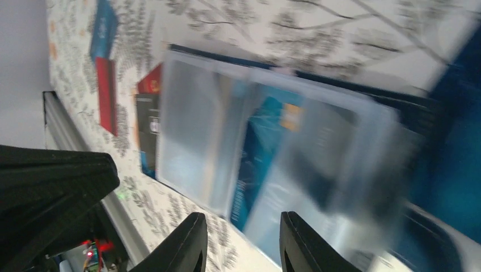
(1) Lateral shift needed to align the end effector with the red VIP card at (105, 65)?
Solution: Left 15.9 cm
(2) What's the approach distance from the fingertips to the red VIP card at (105, 65)?
Solution: 20.2 cm
(3) Operator here: in the gripper camera, should I jog up or down to aim at the red VIP card at (105, 65)?
Solution: Up
